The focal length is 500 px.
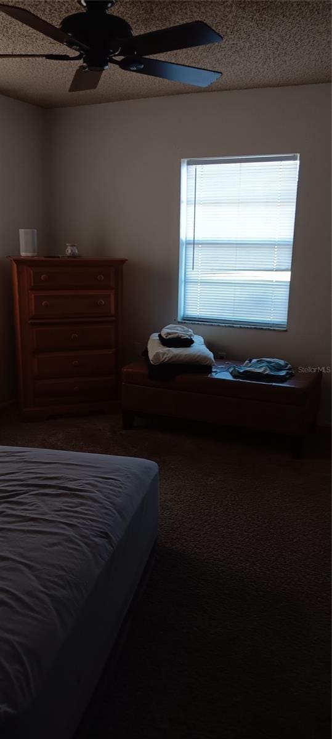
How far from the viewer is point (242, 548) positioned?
2320 millimetres

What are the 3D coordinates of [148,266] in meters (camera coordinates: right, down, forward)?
(-0.15, -0.88, 4.25)

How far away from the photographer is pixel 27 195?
4.26m

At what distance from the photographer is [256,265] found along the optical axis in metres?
3.91

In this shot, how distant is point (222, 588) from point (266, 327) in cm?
233

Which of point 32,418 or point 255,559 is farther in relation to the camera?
point 32,418

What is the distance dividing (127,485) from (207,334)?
2397 millimetres

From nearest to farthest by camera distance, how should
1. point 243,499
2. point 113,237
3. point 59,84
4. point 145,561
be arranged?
point 145,561 → point 243,499 → point 59,84 → point 113,237

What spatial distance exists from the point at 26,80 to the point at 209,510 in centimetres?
313

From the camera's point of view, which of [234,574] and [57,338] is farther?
[57,338]

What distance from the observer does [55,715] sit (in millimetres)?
1177

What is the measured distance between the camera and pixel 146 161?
4.06m

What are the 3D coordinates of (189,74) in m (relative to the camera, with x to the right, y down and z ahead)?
(0.11, -1.38, 2.31)

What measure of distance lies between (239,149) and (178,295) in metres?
1.22

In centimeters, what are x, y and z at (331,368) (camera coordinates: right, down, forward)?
(125, -1, 375)

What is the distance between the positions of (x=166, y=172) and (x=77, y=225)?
958 mm

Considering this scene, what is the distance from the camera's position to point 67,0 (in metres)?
2.27

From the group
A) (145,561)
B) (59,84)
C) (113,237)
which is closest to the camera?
(145,561)

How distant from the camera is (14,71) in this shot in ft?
10.6

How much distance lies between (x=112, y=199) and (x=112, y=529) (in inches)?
130

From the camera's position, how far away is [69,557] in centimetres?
147

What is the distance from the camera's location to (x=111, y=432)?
366cm

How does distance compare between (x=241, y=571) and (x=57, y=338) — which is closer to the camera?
(x=241, y=571)
